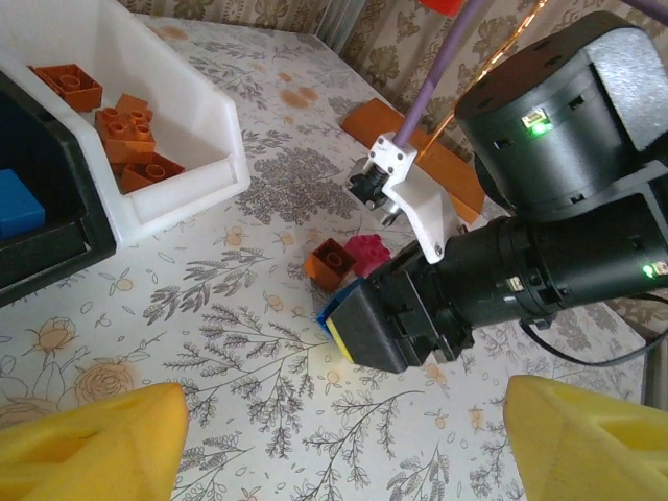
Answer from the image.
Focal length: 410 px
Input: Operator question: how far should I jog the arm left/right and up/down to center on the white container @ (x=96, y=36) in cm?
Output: left 19 centimetres; up 9 centimetres
